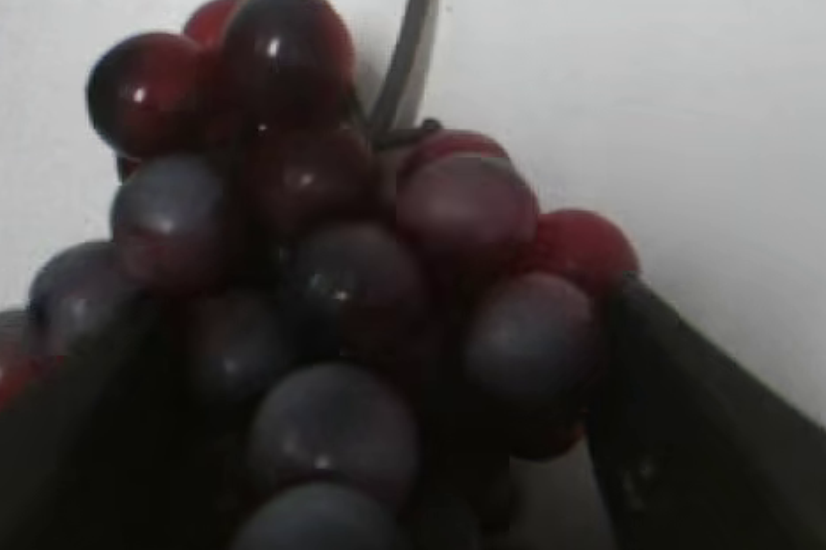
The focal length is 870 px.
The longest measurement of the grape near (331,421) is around 0.018 metres.
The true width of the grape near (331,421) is 0.013 metres.
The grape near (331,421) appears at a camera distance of 0.095 metres.
